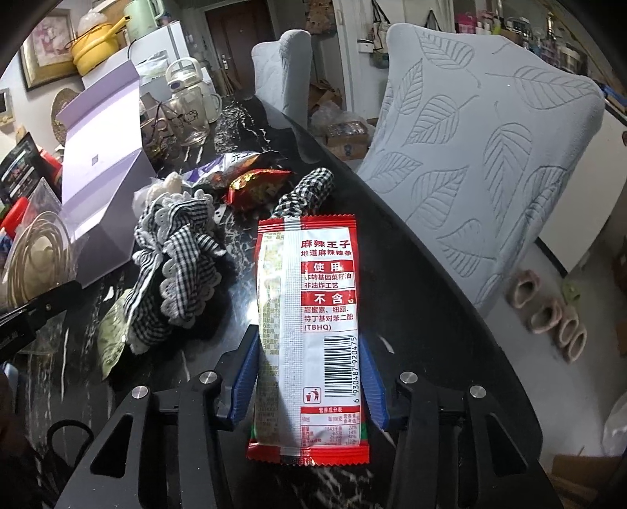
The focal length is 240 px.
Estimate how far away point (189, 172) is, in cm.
23.0
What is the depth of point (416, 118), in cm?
36.1
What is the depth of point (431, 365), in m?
0.114
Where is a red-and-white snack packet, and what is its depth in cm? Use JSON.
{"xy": [310, 417], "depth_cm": 9.5}
